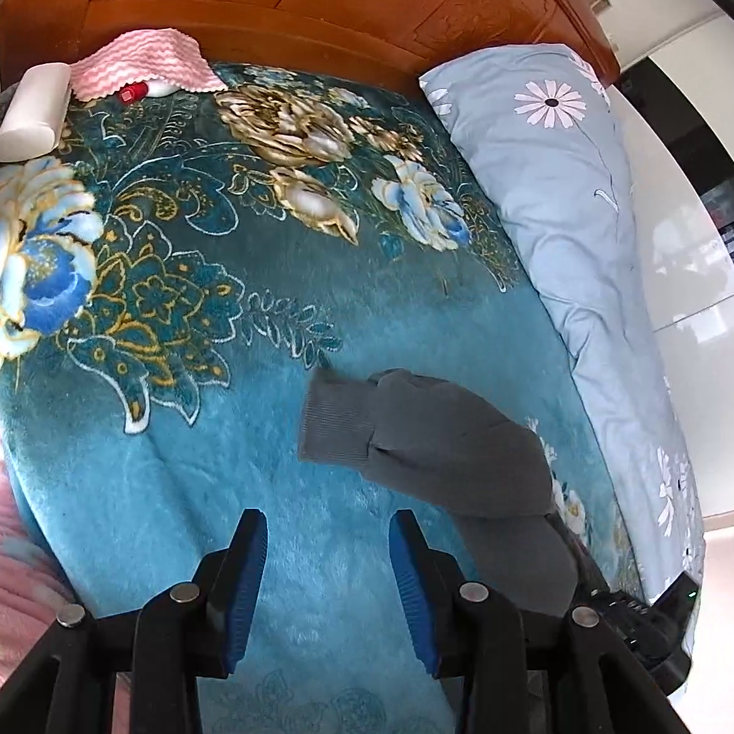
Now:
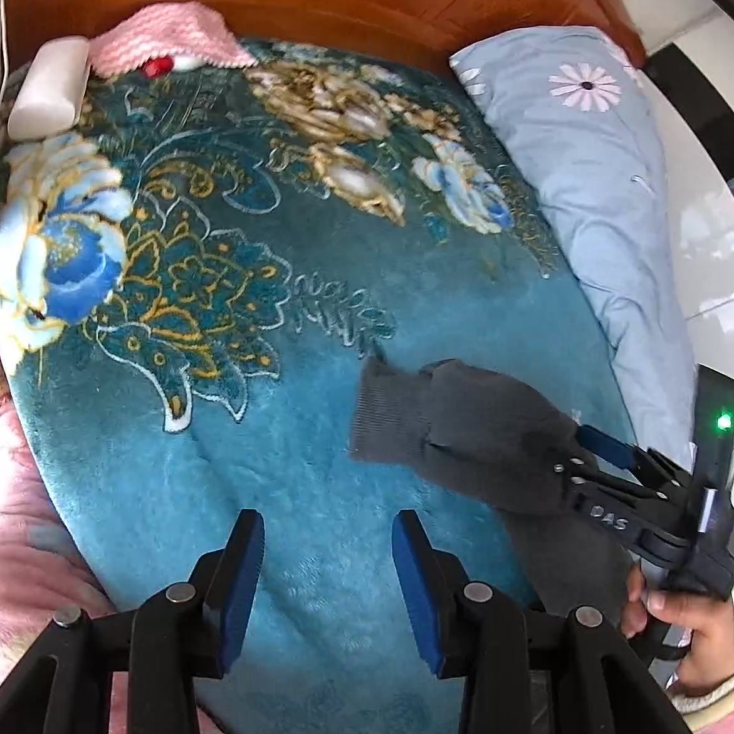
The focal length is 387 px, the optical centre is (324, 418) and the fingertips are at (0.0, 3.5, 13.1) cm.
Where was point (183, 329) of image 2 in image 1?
[144, 342]
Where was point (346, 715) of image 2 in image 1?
[296, 706]
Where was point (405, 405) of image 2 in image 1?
[352, 412]
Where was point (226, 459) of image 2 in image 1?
[180, 459]
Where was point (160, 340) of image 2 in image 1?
[123, 351]
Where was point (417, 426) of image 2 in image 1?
[362, 431]
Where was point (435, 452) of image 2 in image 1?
[380, 456]
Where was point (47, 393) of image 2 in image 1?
[23, 397]
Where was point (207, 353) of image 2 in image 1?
[165, 364]
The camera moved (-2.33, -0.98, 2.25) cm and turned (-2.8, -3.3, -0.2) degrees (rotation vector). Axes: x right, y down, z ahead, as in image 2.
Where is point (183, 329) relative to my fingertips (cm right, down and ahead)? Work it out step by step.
In image 1: (144, 342)
Lens distortion: too large to triangulate
Estimated depth ≈ 23.9 cm
Right of the camera ≈ -9.3 cm
Down from the camera ≈ -5.9 cm
From the fingertips = (right, down, depth) - fingertips = (-9.3, -5.9, 23.9) - (0.0, 3.5, 13.1) = (-9.3, -9.4, 10.8) cm
Would the fingertips close on that exact spot? no
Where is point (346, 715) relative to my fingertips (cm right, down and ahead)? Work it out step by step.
In image 1: (296, 706)
Lens distortion: too large to triangulate
Estimated depth ≈ 22.1 cm
Right of the camera ≈ 1.6 cm
Down from the camera ≈ 21.7 cm
From the fingertips = (right, down, depth) - fingertips = (1.6, 21.7, 22.1) - (0.0, 3.5, 13.1) = (1.6, 18.2, 9.0) cm
Would the fingertips close on that exact spot? no
